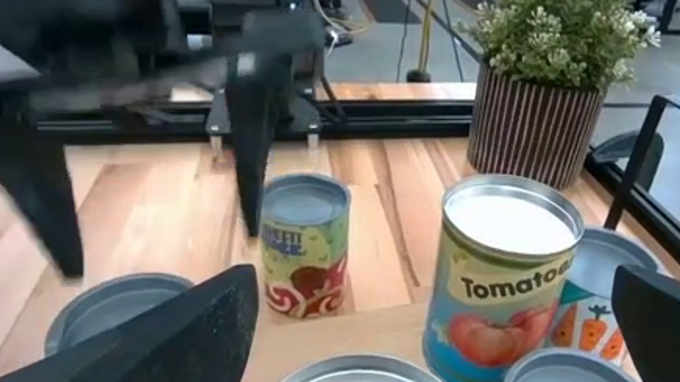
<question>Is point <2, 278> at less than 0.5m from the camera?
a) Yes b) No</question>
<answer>a</answer>
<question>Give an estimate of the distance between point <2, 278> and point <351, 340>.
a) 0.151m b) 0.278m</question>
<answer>b</answer>
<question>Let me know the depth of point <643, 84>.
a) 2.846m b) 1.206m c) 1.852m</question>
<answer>a</answer>
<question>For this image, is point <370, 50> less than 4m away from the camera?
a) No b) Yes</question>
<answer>b</answer>
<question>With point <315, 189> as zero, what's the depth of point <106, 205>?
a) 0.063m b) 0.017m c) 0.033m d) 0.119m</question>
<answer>d</answer>
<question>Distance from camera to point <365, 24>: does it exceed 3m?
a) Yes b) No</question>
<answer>a</answer>
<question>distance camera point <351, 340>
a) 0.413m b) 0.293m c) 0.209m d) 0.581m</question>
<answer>b</answer>
